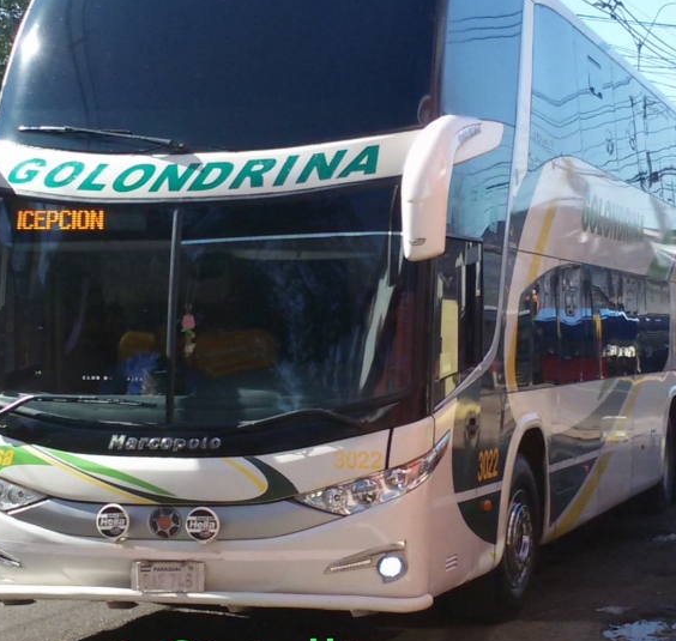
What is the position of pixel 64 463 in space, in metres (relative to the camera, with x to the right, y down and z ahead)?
(-1.44, 0.75, 6.84)

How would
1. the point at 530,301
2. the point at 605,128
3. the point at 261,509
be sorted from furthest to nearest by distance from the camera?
the point at 605,128 → the point at 530,301 → the point at 261,509

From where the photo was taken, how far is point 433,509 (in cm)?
686

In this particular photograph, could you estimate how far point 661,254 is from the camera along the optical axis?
43.8ft

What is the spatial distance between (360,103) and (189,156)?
0.95 m

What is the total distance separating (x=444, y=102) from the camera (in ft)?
23.1

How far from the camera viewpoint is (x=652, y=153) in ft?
43.1

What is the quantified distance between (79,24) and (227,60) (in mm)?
992

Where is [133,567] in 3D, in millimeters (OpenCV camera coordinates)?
(-1055, 1274, 6735)

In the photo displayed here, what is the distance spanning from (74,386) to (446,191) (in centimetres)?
229

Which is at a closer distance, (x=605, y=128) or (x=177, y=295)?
(x=177, y=295)

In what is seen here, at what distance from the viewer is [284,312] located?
6.87 metres

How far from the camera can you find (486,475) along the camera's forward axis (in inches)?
308

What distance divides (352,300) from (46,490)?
6.26 ft

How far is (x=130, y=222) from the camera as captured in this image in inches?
276

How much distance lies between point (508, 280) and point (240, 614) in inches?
108

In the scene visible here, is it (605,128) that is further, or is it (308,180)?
(605,128)

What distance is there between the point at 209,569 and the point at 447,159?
2393mm

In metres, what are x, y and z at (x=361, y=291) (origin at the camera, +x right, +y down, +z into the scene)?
(0.12, -0.15, 6.83)

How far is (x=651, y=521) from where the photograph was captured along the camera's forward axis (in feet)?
45.5

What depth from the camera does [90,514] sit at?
679cm

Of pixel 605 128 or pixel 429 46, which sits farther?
pixel 605 128

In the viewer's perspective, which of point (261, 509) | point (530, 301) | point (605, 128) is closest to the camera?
point (261, 509)
